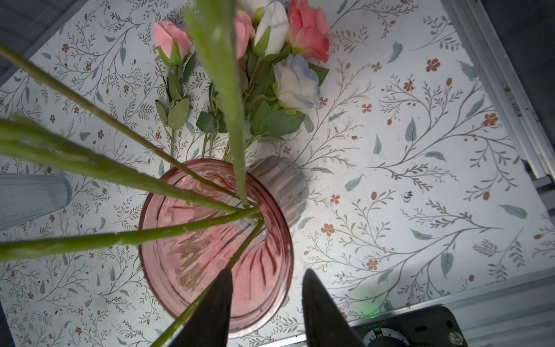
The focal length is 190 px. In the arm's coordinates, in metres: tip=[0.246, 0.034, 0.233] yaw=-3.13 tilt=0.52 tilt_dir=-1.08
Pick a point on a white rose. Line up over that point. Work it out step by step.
White rose: at (297, 90)
Where the gripper would land: (300, 202)
Error right in the image ≈ 0.000 m
Error up in the image ≈ 0.143 m
Image right, in the arm's axes = (cos(yaw), sin(yaw)) = (cos(-3.13), sin(-3.13)) = (-1.000, -0.012)
Image up, in the arm's axes = (-sin(yaw), cos(yaw)) = (0.012, -1.000)
Move = error right * image right + error up * image up = 0.000 * (-1.000, -0.012) + 0.143 * (0.012, -1.000) = (0.002, -0.143) m
Target = tip + move = (0.246, 0.034) + (0.002, -0.143) = (0.248, -0.109) m
Distance to move = sqrt(0.002^2 + (-0.143)^2) = 0.143 m
Lined up before the move (within 0.02 m)? 0.143 >= 0.02, so no
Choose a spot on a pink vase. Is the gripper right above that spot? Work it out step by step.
Pink vase: at (170, 270)
Where the gripper would land: (300, 202)
Error right in the image ≈ -0.070 m
Error up in the image ≈ -0.013 m
Image right, in the arm's axes = (cos(yaw), sin(yaw)) = (cos(-3.13), sin(-3.13)) = (-1.000, -0.012)
Image up, in the arm's axes = (-sin(yaw), cos(yaw)) = (0.012, -1.000)
Move = error right * image right + error up * image up = -0.070 * (-1.000, -0.012) + (-0.013) * (0.012, -1.000) = (0.070, 0.014) m
Target = tip + move = (0.246, 0.034) + (0.070, 0.014) = (0.316, 0.048) m
Distance to move = sqrt(0.070^2 + 0.014^2) = 0.071 m
Lined up (within 0.02 m)? 0.071 >= 0.02, so no
